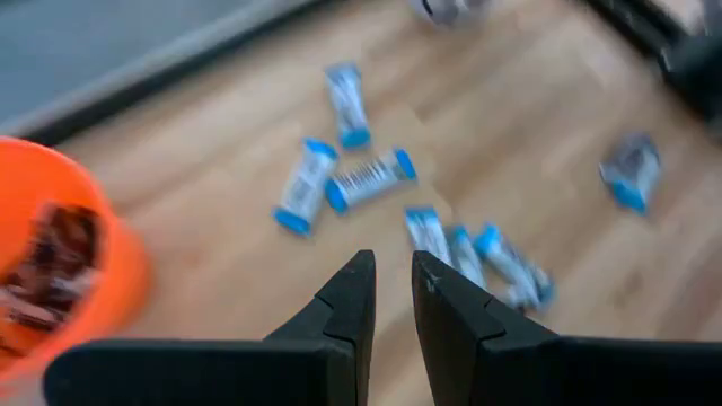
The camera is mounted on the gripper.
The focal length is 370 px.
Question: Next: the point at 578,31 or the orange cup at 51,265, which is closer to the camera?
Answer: The orange cup at 51,265

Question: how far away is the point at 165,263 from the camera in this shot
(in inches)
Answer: 12.6 in

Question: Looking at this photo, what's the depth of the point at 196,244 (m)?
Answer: 0.331 m

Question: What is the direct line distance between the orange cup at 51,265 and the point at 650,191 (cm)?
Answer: 60.2 cm

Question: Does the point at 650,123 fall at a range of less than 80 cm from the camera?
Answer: Yes

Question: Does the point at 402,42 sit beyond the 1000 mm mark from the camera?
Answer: No

